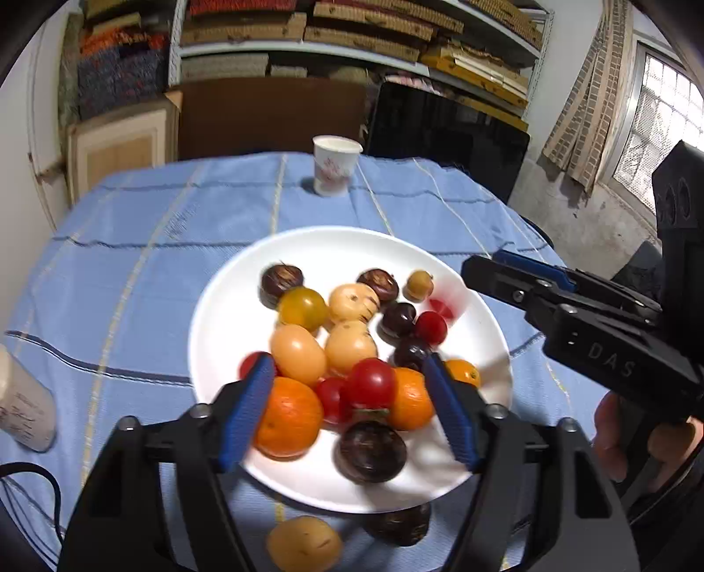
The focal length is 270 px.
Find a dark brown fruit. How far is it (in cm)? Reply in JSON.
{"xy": [280, 279], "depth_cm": 21.9}
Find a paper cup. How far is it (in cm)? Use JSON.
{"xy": [335, 155], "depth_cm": 34.7}
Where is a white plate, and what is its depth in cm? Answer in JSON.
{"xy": [231, 324], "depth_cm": 19.5}
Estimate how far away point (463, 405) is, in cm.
8.1
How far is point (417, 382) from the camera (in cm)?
15.6
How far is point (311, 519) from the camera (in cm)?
11.4
